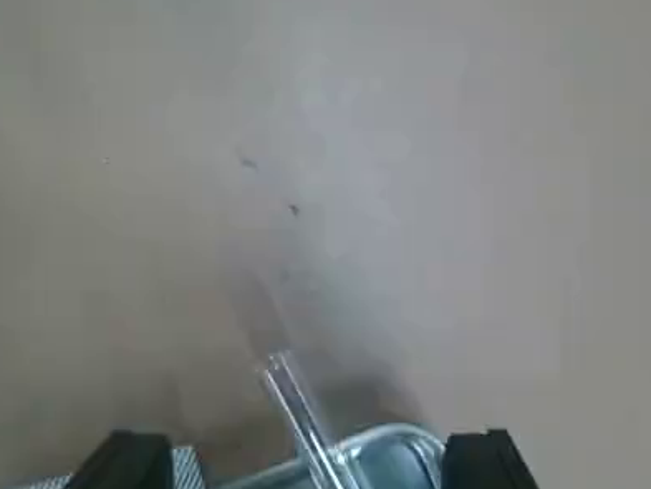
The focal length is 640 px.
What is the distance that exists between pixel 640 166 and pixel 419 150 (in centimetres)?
11.6

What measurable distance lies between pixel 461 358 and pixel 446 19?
0.571 ft

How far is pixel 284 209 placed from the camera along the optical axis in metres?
0.323

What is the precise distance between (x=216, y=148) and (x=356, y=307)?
10.6cm

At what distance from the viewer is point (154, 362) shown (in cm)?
31.9

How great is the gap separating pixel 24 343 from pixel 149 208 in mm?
90

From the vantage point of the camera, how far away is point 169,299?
321 millimetres

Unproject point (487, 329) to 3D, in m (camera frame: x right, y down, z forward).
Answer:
(0.082, 0.043, 0.321)

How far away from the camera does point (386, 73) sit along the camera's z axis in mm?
326

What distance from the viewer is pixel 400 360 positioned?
320 millimetres

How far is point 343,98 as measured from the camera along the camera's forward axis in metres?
0.325

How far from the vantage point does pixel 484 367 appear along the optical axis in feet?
1.052

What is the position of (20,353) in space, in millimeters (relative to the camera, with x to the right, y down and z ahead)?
(-149, 54, 319)

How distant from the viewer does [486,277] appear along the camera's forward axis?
322 mm

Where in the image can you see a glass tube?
[310,423]
